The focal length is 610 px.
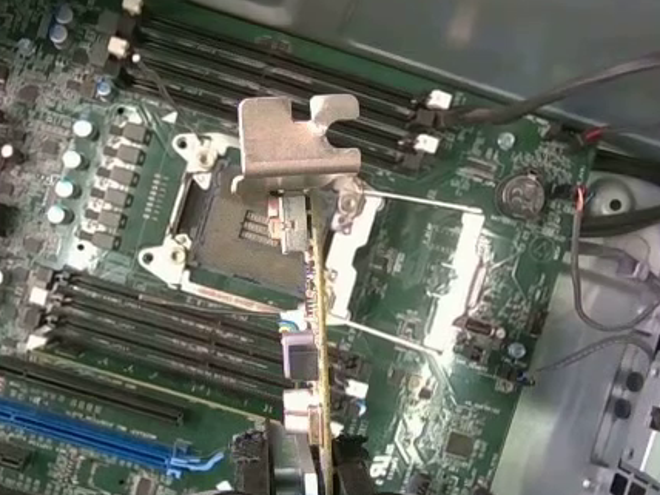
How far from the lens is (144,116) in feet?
0.90

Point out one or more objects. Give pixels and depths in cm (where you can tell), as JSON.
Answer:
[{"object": "gpu", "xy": [299, 142]}, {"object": "motherboard", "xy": [443, 372], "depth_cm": 29.5}]

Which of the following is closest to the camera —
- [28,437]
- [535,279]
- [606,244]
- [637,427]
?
[637,427]

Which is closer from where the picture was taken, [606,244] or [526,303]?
[526,303]

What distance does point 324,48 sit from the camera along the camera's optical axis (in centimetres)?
28.9

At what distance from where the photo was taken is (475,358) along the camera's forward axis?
0.946 ft

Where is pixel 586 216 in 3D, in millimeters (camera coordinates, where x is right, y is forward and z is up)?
(128, 319, 15)

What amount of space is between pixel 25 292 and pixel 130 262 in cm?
5.1

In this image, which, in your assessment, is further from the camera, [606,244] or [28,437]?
[606,244]

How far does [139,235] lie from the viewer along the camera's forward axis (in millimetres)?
277

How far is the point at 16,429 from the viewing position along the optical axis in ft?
0.88

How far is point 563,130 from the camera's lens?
0.995 feet

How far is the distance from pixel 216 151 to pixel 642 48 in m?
0.17

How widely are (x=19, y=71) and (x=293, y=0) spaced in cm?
13.1

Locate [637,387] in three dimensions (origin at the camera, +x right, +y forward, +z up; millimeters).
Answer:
(154, 318, -71)

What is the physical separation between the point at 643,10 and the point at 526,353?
162 mm

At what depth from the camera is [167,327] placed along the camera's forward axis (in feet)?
0.91

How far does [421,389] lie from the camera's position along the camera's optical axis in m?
0.29
